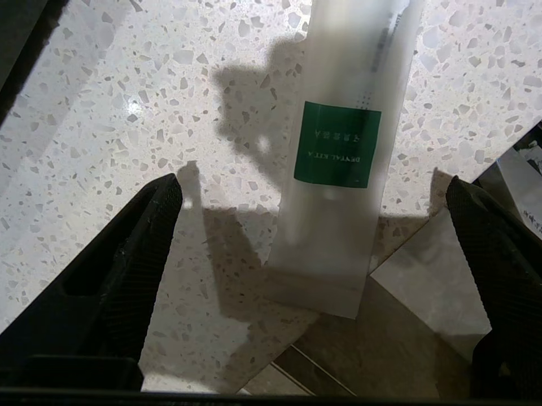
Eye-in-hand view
Depth ordering question: the spot at pixel 96,119 in front of the spot at pixel 126,250 relative to the camera? Return JSON.

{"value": false}

Depth reading at the spot at pixel 298,114 (inches)? Return JSON.

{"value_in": 5.5}

Estimate the true distance between the spot at pixel 180,231 and the spot at pixel 96,119. Answer in inches. Return JSON.

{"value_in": 2.3}

Need the closer of the spot at pixel 527,38 and the spot at pixel 180,231 to the camera. Return JSON.

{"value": "spot at pixel 527,38"}

The spot at pixel 337,284 vs the spot at pixel 112,282: is the first one nearer the camera? Return JSON.

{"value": false}

Find the real distance, not the image one, between the spot at pixel 126,250 and the spot at pixel 527,38. Answer in inches. Return JSON.

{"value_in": 5.8}

